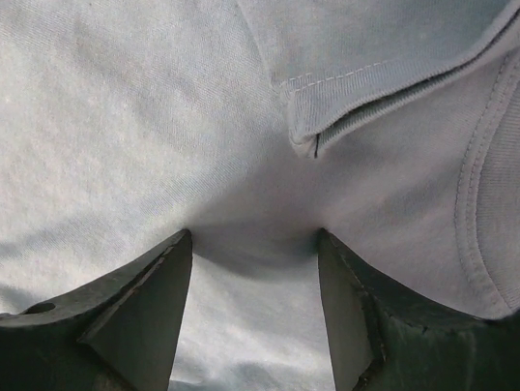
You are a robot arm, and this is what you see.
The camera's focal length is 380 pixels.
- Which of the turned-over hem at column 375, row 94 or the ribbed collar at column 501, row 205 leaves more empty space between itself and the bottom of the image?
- the turned-over hem
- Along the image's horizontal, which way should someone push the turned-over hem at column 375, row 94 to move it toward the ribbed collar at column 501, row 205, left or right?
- right
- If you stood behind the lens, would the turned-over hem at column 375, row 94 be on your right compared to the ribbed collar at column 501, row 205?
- no
